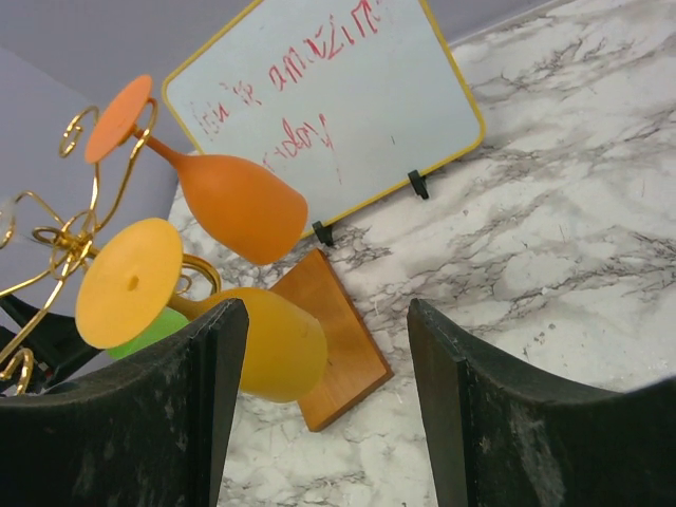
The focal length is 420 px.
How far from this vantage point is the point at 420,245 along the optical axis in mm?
517

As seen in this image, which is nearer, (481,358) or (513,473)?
(513,473)

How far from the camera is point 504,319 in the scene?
1.404 ft

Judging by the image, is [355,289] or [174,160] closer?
[174,160]

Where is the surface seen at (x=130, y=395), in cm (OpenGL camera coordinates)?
(-3.6, -2.4, -7.0)

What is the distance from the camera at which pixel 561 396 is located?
62mm

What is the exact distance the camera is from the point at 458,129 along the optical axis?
0.49m

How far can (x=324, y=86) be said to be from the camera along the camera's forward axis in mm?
506

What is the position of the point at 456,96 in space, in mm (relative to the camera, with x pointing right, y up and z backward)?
(134, 185, -477)

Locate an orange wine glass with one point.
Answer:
(238, 206)

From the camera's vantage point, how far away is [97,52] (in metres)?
0.72

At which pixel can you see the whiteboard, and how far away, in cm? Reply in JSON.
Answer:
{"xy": [349, 95], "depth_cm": 50.5}

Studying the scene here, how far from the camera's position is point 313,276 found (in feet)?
1.86

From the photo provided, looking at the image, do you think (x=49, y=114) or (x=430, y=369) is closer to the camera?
(x=430, y=369)

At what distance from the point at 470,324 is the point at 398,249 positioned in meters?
0.14

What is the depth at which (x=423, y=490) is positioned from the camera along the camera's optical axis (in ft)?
1.34

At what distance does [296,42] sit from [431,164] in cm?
21.9

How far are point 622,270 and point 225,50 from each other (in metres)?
0.51

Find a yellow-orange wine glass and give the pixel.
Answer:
(269, 343)

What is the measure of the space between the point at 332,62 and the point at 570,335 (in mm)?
396
